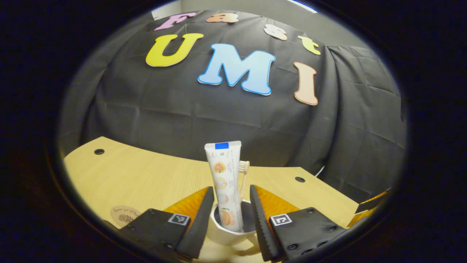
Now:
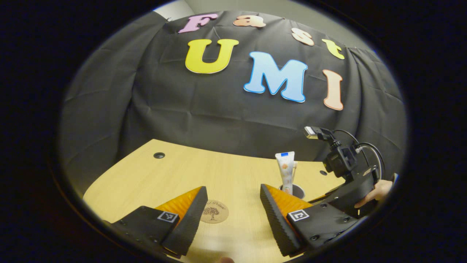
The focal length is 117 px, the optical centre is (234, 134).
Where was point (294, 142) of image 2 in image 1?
[257, 143]
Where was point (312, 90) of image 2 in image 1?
[280, 82]
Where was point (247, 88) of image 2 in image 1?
[201, 79]
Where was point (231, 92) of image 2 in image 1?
[184, 84]
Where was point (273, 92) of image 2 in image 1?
[231, 84]
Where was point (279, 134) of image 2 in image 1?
[238, 133]
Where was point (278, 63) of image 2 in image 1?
[241, 54]
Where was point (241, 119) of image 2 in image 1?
[191, 115]
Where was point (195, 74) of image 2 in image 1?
[152, 67]
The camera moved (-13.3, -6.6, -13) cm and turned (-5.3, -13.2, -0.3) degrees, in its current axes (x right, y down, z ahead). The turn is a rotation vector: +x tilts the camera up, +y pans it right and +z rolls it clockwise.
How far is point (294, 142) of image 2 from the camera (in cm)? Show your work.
Match in image 1: (257, 143)
Lens distortion: too large to triangulate
Estimated depth ≈ 77.7 cm
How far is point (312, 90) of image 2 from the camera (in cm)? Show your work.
Match in image 1: (280, 82)
Lens distortion: too large to triangulate
Estimated depth ≈ 65.8 cm
